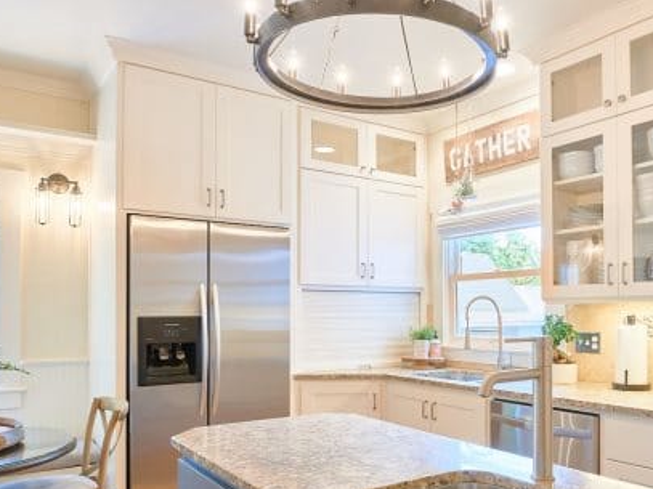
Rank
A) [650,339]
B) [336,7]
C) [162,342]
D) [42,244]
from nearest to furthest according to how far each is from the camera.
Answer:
[336,7] < [650,339] < [162,342] < [42,244]

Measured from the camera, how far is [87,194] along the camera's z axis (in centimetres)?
410

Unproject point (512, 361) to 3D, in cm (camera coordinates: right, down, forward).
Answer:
(119, 74, 357)

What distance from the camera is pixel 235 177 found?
3689mm

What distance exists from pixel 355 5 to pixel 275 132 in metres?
2.46

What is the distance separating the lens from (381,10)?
1.44 metres

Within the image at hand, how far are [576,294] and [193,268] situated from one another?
6.93ft

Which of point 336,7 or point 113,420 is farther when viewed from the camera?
point 113,420

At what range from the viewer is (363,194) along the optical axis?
4.21m

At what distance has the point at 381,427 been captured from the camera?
6.39ft

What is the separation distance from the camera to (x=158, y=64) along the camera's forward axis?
3.54 meters

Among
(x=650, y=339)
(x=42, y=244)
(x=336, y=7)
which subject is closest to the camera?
(x=336, y=7)

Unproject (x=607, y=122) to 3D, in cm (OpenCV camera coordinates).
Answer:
(136, -58, 277)

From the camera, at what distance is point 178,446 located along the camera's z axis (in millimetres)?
1801

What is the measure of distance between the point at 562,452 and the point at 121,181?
2647mm

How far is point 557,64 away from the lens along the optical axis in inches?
121

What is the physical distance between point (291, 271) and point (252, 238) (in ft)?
1.12

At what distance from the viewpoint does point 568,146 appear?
300 centimetres

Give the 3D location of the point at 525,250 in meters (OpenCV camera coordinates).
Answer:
(1.33, 0.05, 3.80)

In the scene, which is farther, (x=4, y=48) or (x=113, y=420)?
(x=4, y=48)

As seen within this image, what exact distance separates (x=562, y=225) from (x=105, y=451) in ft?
8.18

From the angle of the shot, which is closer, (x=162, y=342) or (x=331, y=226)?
(x=162, y=342)

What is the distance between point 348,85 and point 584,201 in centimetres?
171
